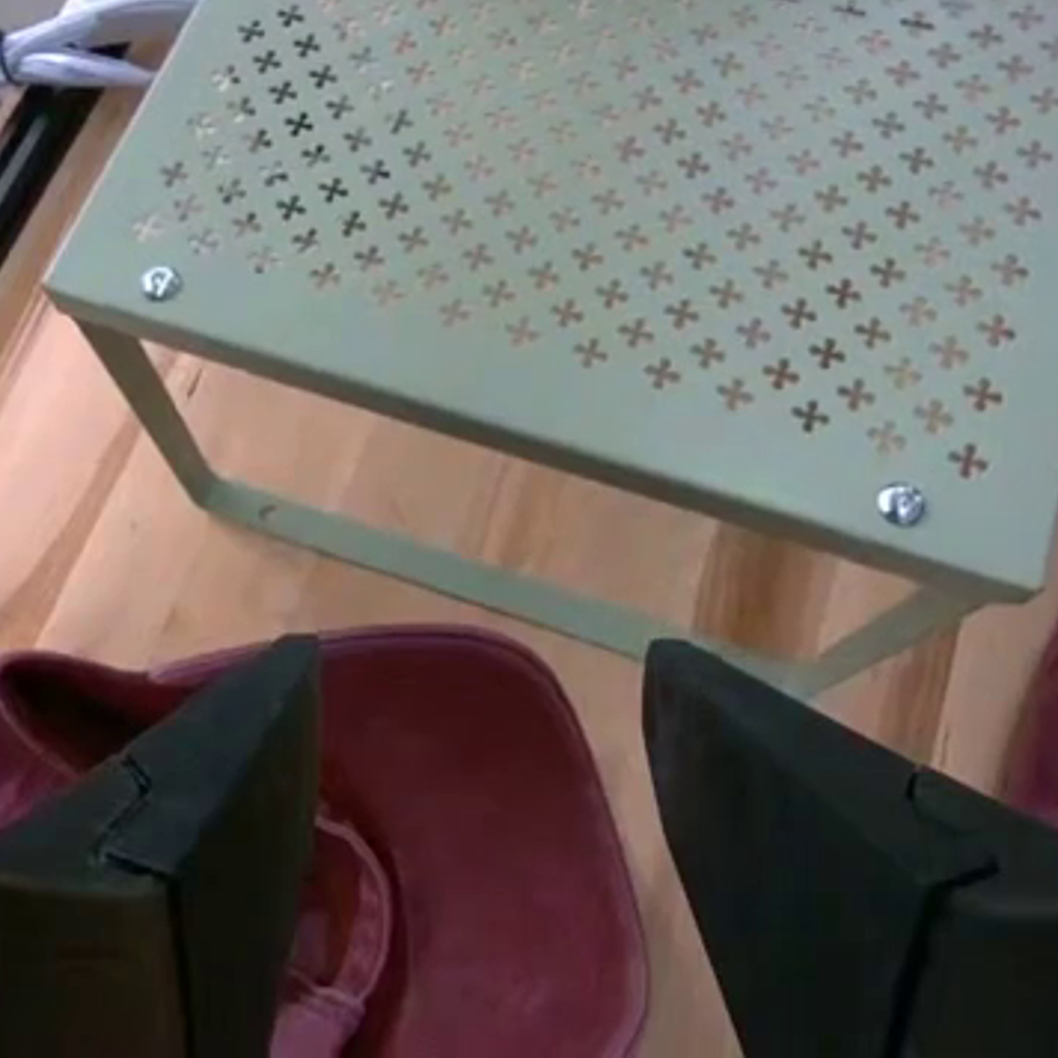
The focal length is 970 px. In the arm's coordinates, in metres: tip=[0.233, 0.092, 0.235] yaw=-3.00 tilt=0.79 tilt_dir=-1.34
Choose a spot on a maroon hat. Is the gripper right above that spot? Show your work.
Maroon hat: pixel (465, 955)
Spot straight below the gripper: (493, 883)
Offset right in the picture ≈ -0.010 m
Offset up in the picture ≈ -0.021 m
Picture right, in the arm's axes = (cos(yaw), sin(yaw)) = (cos(-3.00), sin(-3.00)) = (-0.990, -0.141)
Picture up, in the arm's axes = (-sin(yaw), cos(yaw)) = (0.141, -0.990)
Move = offset right · picture right + offset up · picture up = -0.010 · (-0.990, -0.141) + (-0.021) · (0.141, -0.990) = (0.007, 0.022) m
Goal = tip + move = (0.233, 0.092) + (0.007, 0.022) = (0.240, 0.114) m
Length of the move = √(0.007² + 0.022²) = 0.023 m
Lined up (within 0.02 m)? 0.023 ≥ 0.02, so no
